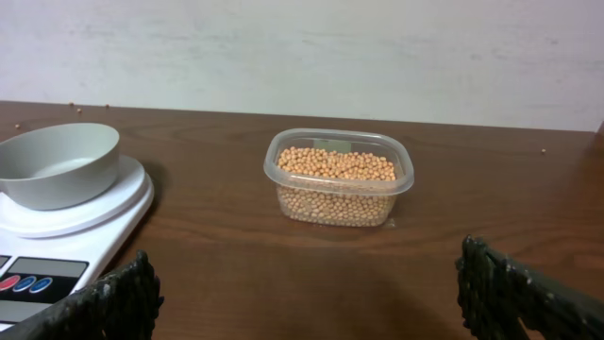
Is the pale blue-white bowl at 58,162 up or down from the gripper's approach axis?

down

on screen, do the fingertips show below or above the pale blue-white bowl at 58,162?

below

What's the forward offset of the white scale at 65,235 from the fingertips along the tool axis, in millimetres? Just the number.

163

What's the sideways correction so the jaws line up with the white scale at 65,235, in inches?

left 8.8

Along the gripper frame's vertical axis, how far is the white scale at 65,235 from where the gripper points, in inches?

down 4.2

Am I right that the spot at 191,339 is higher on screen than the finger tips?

no

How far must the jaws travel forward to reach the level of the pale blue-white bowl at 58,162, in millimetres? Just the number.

251

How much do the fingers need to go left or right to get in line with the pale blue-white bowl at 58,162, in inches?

left 11.1

